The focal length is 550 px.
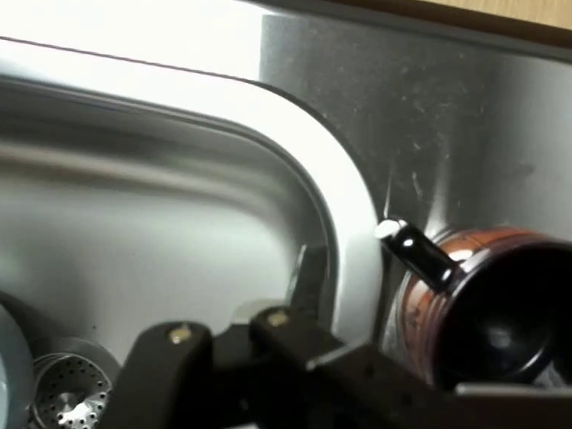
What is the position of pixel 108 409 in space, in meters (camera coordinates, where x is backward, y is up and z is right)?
(-0.094, -0.032, -0.028)

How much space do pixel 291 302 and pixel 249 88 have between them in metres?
0.21

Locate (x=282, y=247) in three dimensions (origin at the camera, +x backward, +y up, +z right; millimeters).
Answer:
(-436, -26, -2)

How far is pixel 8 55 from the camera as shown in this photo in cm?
32.8

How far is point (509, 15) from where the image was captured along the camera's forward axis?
0.29 meters

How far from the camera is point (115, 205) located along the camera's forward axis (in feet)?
1.52

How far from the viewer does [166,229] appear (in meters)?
0.46

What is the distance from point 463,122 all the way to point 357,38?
7.6cm

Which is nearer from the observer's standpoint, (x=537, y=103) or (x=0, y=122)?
(x=537, y=103)

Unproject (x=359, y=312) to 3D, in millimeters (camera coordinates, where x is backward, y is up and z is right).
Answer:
(-299, -54, 41)

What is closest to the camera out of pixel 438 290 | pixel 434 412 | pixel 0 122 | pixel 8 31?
pixel 434 412

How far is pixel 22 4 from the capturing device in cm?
33.1

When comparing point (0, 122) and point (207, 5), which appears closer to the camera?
point (207, 5)

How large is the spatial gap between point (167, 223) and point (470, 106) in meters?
0.26

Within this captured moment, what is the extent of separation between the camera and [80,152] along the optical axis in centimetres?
45.6

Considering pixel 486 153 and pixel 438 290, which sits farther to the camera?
pixel 486 153

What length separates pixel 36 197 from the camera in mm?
471

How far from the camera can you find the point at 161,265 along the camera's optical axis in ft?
1.51

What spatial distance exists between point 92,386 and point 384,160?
325 mm

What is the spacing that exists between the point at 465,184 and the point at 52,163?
0.33 m

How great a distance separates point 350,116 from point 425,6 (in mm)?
76

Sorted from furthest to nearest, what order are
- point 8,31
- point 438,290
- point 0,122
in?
1. point 0,122
2. point 8,31
3. point 438,290

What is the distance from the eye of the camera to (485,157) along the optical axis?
0.30 metres
